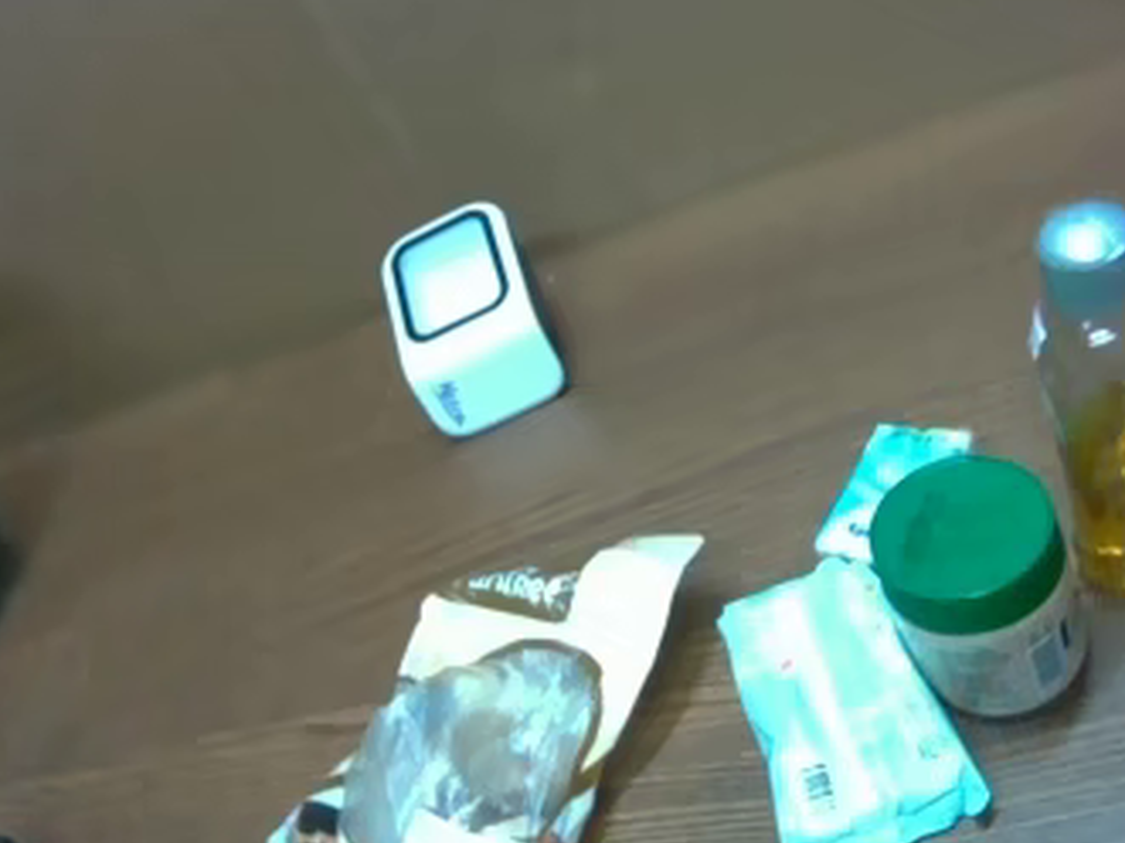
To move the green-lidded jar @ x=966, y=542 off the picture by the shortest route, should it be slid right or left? Right
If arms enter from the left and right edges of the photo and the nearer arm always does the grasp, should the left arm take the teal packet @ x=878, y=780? No
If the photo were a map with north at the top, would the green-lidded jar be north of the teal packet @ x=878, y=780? Yes
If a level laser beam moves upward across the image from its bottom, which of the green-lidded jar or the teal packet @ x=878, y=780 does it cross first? The teal packet
